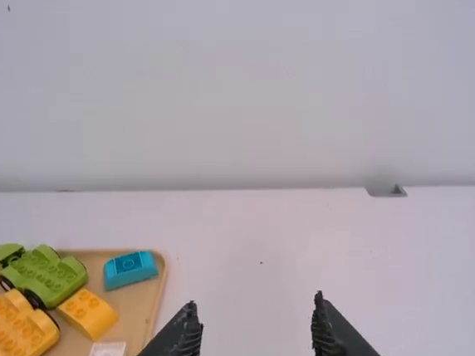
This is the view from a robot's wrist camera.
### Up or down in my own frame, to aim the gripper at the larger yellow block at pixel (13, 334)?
down

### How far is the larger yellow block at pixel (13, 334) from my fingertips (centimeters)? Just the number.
32.9

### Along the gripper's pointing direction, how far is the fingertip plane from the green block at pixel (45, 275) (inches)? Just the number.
9.0

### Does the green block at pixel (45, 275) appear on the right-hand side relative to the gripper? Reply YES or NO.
NO.

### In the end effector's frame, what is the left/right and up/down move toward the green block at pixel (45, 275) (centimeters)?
left by 23.9, down by 17.0

